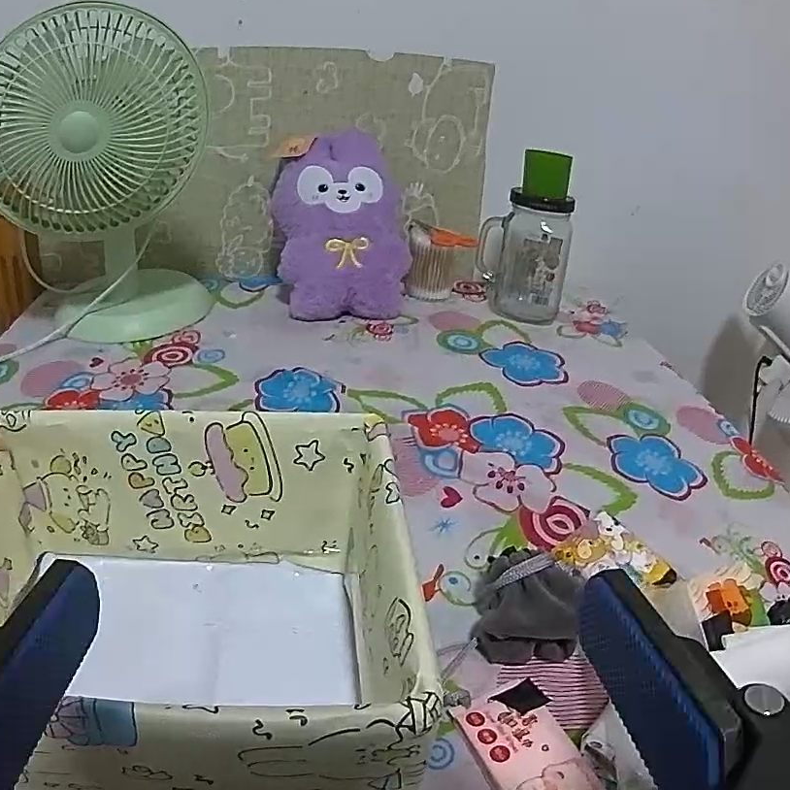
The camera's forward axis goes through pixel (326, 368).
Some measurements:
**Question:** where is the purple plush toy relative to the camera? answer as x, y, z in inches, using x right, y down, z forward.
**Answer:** (0.1, -8.2, 23.8)

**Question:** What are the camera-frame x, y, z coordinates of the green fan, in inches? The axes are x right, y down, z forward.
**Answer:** (-8.0, -8.9, 16.4)

